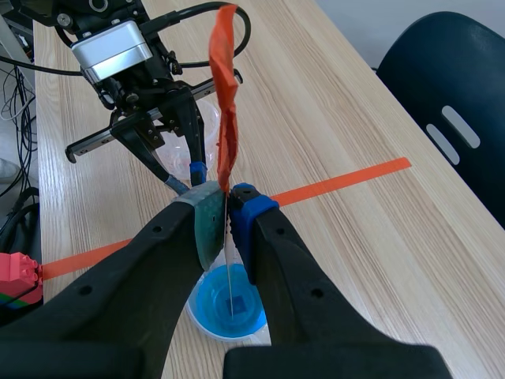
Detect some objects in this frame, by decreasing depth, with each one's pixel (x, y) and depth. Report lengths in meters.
black plastic chair: [444, 58], 0.616 m
clear plastic cup: [174, 155], 0.462 m
clear plastic cup: [207, 305], 0.349 m
red toy block: [19, 273], 0.334 m

